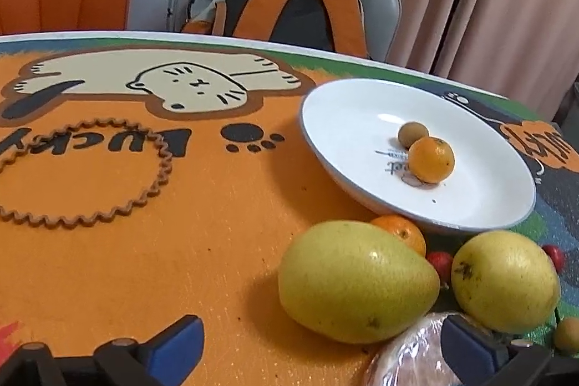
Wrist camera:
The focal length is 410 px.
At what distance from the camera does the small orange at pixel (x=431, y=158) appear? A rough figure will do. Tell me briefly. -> It's about 0.32 metres away.
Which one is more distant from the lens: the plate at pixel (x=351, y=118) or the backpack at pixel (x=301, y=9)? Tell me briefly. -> The backpack is farther.
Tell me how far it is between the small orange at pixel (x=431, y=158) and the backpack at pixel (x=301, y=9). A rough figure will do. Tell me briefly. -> Approximately 0.55 metres.
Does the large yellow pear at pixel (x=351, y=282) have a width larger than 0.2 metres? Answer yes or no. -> No
